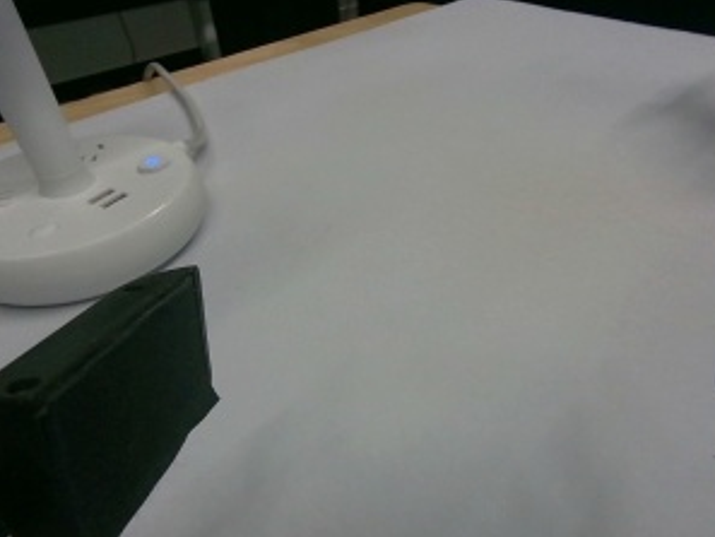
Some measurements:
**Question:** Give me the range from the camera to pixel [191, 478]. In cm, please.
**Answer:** Around 17.5 cm.

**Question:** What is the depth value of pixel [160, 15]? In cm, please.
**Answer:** Around 158.2 cm.

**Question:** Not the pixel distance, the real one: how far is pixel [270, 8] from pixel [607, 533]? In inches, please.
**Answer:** Around 87.1 in.

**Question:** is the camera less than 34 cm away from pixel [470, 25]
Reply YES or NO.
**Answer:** NO.

